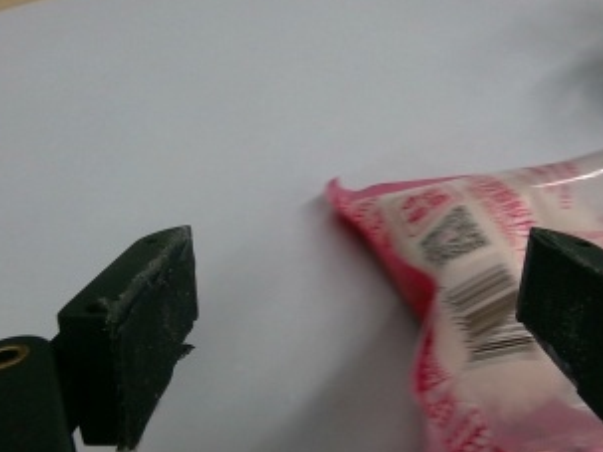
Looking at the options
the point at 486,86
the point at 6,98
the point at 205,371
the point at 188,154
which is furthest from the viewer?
the point at 486,86

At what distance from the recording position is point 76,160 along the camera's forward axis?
23.8cm

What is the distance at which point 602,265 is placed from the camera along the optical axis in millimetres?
72

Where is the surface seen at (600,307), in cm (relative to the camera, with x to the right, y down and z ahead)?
(5.0, 1.4, 6.9)

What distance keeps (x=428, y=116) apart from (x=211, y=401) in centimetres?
20.6

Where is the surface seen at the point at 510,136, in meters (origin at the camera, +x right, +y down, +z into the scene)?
(0.130, -0.056, 0.263)

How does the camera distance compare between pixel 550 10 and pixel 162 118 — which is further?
pixel 550 10

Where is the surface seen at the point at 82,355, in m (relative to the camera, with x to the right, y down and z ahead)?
(-0.033, 0.020, 0.067)

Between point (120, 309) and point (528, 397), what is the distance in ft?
0.39

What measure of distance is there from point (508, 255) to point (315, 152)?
13.9cm

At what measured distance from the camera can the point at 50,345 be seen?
0.220 feet

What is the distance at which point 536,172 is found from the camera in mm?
153

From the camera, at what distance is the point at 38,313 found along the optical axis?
0.613 ft

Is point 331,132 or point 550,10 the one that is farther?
point 550,10

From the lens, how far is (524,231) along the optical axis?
0.14 metres

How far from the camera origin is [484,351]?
13.1cm

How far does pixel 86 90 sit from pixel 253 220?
14.6 cm

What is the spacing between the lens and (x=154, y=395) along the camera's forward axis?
7.8 centimetres

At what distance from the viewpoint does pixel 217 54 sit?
0.30 m

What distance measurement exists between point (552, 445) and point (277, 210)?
0.495ft

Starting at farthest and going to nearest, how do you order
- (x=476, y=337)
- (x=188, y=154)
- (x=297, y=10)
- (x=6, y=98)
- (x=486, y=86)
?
(x=297, y=10)
(x=486, y=86)
(x=6, y=98)
(x=188, y=154)
(x=476, y=337)

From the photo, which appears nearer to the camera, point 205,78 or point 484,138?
point 484,138

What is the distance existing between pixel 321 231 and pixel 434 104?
0.421 ft
